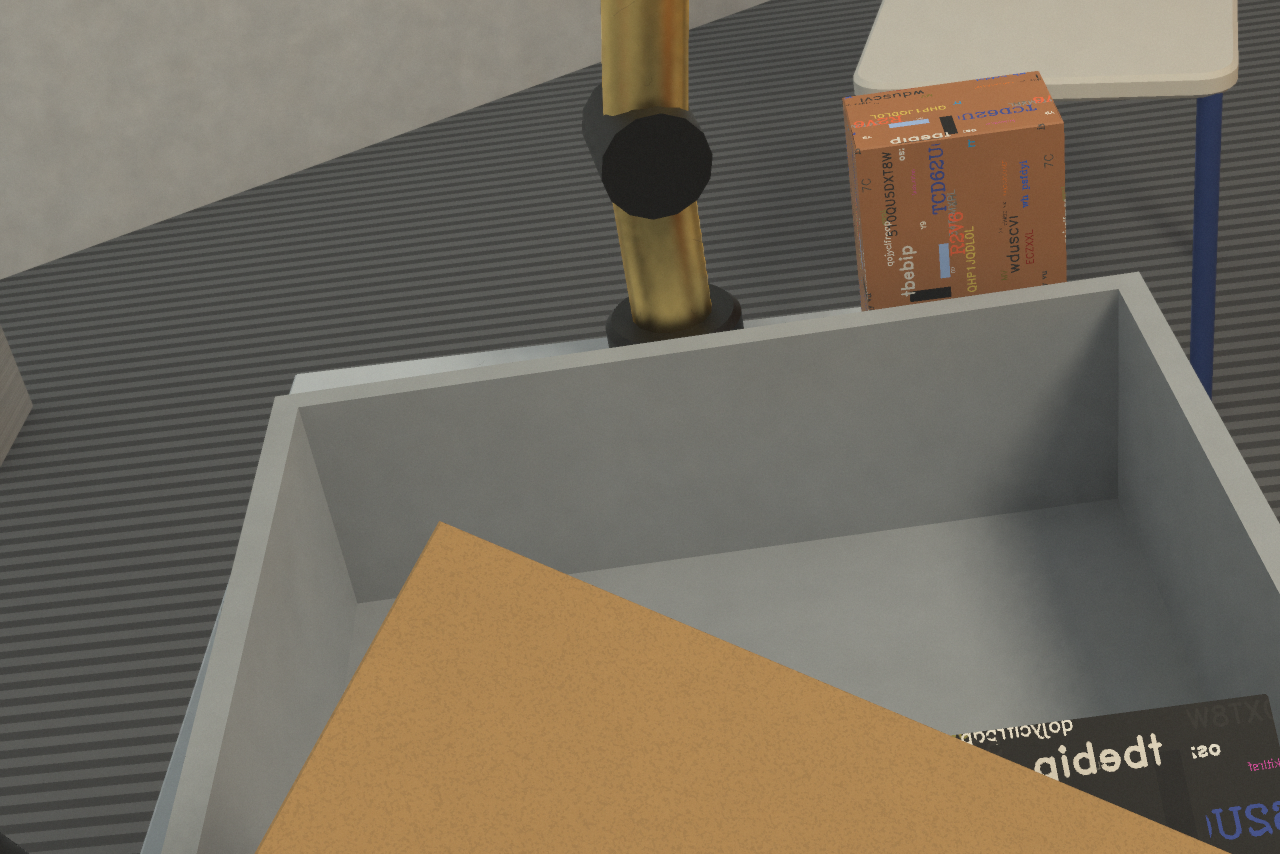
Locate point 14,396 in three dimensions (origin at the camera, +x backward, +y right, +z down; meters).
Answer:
(-2.644, -0.921, -0.045)

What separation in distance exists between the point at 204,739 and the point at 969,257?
43.7 centimetres

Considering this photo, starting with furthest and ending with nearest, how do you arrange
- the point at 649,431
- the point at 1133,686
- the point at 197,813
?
the point at 649,431 → the point at 1133,686 → the point at 197,813

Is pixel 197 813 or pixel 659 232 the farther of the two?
pixel 659 232

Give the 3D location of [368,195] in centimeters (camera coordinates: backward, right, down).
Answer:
(-315.7, -47.8, -40.7)

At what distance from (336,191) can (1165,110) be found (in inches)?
56.33

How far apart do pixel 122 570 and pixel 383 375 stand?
1369 millimetres

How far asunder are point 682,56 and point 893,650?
32.5 centimetres

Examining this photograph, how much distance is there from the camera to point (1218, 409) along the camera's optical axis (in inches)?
89.07

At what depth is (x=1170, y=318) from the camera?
245.2cm

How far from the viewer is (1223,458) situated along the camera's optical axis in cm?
69.0

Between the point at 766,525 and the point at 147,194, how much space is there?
99.01 inches

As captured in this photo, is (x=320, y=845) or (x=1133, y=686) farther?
(x=1133, y=686)

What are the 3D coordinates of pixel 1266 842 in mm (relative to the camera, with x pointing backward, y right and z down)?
(-534, 186, 124)

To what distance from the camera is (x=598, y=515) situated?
862mm

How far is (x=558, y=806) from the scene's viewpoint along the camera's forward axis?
44.6cm

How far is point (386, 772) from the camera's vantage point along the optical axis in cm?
44.2

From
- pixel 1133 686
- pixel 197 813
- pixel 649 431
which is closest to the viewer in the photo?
pixel 197 813

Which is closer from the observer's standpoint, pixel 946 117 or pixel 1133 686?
pixel 1133 686

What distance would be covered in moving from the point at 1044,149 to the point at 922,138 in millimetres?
58

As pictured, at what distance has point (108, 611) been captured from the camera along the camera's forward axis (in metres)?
2.252

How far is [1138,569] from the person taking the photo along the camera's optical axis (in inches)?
32.38

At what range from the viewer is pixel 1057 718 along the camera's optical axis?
29.59 inches
